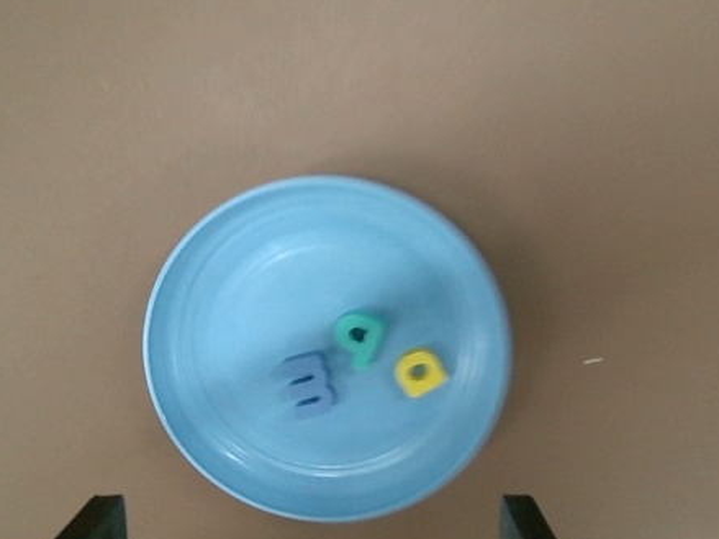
The span of the blue plate at (302,253) from edge to edge is 19.7 centimeters.
The depth of the blue plate at (302,253) is 35.2 centimeters.
